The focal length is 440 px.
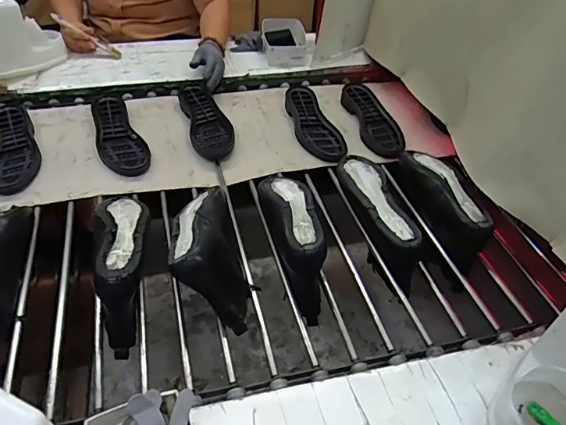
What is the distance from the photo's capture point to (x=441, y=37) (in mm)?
930

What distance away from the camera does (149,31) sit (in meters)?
1.36

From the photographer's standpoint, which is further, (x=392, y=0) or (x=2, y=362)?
(x=392, y=0)

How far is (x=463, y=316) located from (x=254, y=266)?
426 millimetres

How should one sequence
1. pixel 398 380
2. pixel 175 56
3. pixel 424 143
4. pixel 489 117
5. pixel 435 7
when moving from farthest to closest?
pixel 175 56, pixel 424 143, pixel 435 7, pixel 489 117, pixel 398 380

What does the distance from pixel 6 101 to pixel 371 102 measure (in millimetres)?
893

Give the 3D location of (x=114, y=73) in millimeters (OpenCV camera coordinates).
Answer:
(-442, -365, 1150)

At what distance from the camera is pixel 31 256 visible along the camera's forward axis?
0.74 m

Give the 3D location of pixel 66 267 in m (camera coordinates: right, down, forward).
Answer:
(-0.354, 0.090, 0.719)

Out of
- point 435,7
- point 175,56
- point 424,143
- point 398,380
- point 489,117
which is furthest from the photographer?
point 175,56

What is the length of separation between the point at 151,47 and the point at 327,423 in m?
1.16

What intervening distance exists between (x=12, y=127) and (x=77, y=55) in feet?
1.16

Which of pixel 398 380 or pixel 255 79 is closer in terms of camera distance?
pixel 398 380

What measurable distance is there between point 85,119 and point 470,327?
3.004 feet

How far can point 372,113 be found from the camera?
1072 millimetres

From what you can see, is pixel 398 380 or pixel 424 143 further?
pixel 424 143

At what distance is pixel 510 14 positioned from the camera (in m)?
0.73

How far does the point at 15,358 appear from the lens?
612mm

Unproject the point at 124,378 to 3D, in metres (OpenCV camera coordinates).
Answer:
(-0.270, 0.282, 0.748)

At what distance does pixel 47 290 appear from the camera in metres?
0.69

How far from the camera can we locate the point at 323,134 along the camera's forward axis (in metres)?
1.01

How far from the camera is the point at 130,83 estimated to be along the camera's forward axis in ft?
3.69

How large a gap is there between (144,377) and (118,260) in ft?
0.55
